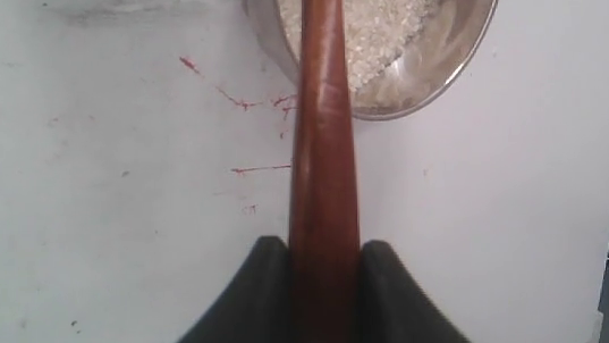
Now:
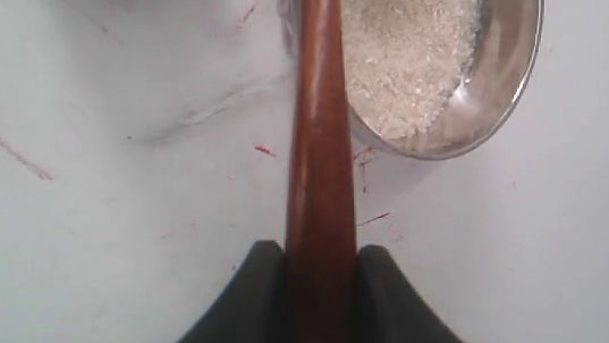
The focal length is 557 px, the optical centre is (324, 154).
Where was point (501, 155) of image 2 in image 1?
[422, 140]
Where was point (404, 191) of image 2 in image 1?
hidden
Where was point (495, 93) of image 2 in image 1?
[429, 72]
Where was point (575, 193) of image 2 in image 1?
[479, 196]
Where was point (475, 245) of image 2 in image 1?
[374, 219]
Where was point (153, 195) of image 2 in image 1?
[57, 75]
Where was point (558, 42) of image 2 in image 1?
[504, 50]
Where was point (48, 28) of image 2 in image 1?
out of view
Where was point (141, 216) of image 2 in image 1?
[37, 92]
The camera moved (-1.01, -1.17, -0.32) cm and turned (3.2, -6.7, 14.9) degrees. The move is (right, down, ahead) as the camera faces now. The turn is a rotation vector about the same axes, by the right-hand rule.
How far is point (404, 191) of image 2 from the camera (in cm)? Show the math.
Same point in image 1: hidden, so can't triangulate
Depth by eye ~ 33.4 cm
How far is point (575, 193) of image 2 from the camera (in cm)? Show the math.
Same point in image 1: (479, 196)
Lens distortion: small
With the camera's turn undone = (479, 196) rotated by (-3.2, 6.7, -14.9) degrees = (562, 178)
Parallax in y = 178 - 193 = -15 px
Pixels from centre = 178 - 154 = 24 px
Depth = (focal length * move down - pixels from centre * move ahead) / parallax = (557 * (-1.17) - 24 * (-0.32)) / (-15) = (-651.69 - (-7.68)) / (-15) = -644.01 / (-15) = 42.9 cm
